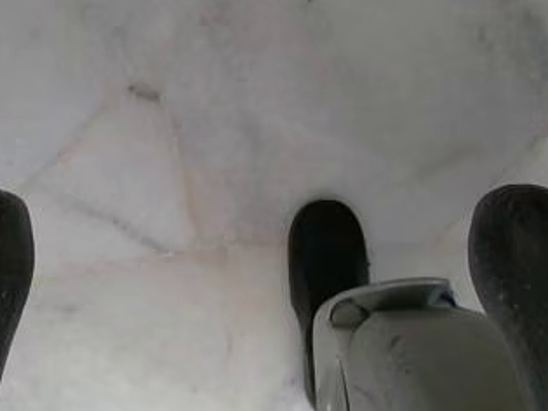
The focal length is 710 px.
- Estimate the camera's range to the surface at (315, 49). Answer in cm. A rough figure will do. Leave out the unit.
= 67
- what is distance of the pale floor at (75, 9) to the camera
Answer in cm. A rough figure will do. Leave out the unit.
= 67
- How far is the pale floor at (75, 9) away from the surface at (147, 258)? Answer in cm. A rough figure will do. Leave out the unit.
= 25
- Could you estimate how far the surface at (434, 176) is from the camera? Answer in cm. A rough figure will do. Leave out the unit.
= 68
